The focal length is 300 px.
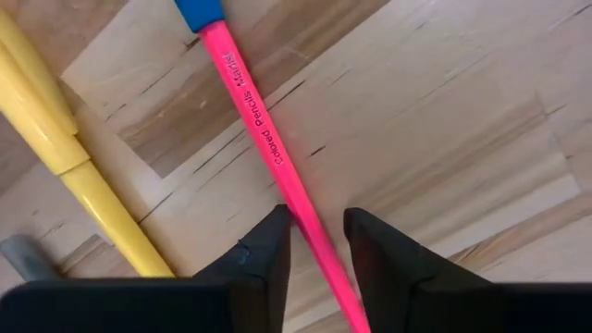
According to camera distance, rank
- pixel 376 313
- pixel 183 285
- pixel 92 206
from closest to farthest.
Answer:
pixel 183 285 → pixel 376 313 → pixel 92 206

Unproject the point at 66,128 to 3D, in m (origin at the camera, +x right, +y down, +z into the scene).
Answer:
(-0.073, -0.013, 0.094)

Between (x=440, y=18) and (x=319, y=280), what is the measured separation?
0.311 feet

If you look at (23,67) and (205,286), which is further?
(23,67)

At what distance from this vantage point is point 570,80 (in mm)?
81

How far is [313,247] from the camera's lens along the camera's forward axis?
10.2cm

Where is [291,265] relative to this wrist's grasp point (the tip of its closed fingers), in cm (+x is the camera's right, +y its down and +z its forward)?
(-1.2, 1.6, 0.1)

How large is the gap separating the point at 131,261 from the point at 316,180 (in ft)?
0.24

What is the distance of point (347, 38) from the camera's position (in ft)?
0.27

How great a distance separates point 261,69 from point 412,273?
0.07 meters

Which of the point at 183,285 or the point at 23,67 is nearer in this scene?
the point at 183,285

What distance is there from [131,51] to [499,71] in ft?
0.34

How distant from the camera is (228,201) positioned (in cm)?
10.5

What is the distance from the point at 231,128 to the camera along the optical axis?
0.310 feet

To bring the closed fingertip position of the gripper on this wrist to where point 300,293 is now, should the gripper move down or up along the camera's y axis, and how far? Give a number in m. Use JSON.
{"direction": "down", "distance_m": 0.030}

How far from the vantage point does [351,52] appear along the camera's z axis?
0.273ft

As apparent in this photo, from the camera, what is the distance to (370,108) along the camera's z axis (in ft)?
0.29

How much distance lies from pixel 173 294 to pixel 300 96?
6.8 centimetres

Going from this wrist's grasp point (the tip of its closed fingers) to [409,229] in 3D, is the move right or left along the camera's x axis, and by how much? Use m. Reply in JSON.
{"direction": "right", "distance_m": 0.029}

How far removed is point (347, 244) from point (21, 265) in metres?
0.12

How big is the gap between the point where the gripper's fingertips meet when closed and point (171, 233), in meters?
0.06

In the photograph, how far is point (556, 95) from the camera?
3.27 inches

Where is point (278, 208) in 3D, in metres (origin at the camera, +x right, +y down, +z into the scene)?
(-0.006, 0.013, 0.099)

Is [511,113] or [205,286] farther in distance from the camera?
[511,113]

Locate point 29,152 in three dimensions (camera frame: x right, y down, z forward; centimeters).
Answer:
(-9.1, -0.6, 10.1)

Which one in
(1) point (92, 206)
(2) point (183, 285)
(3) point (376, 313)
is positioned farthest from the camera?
(1) point (92, 206)

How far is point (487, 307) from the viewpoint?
4.0 centimetres
